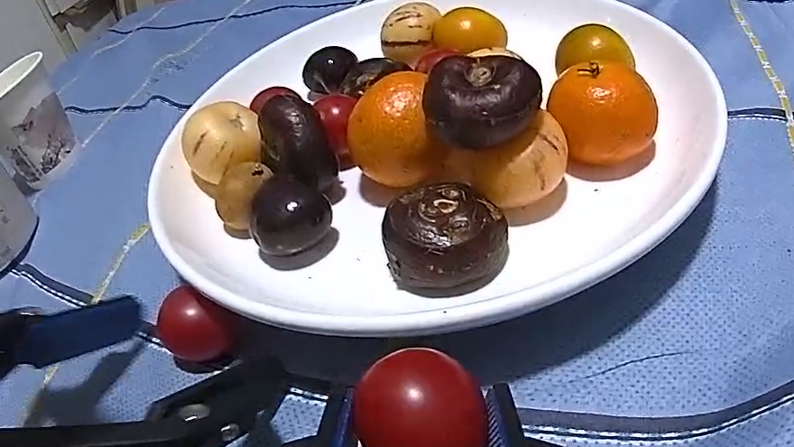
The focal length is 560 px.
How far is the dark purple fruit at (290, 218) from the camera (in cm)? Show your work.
Real size ≈ 2.9 cm
Edges: (290, 177), (290, 255)
Apparent size = 255 - 177 = 78 px
Distance = focal length * real size / apparent size = 560 * 2.9 / 78 = 20.8 cm
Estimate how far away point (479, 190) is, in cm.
19.7
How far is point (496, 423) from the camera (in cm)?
10.6
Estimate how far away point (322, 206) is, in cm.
20.3
